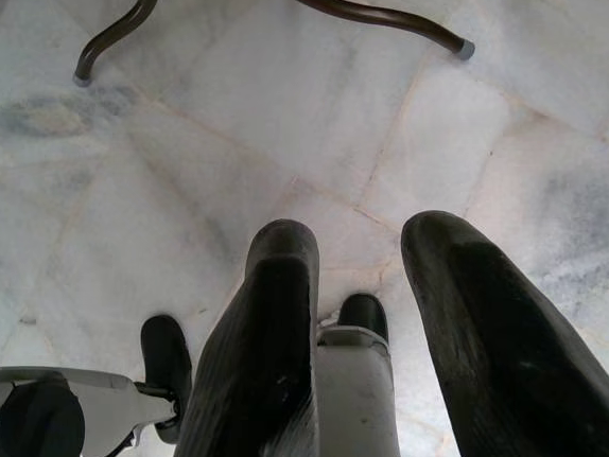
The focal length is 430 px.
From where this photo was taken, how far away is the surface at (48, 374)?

Depth: 14.1 inches.

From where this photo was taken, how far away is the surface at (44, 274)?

Depth: 28.4 inches.

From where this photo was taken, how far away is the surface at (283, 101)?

Depth: 26.6 inches.

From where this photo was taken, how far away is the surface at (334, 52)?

Depth: 26.3 inches.

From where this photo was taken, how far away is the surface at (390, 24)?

Depth: 21.7 inches.

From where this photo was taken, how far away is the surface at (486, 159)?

Depth: 24.5 inches.

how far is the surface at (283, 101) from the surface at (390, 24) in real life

About 7.9 inches, straight-line.

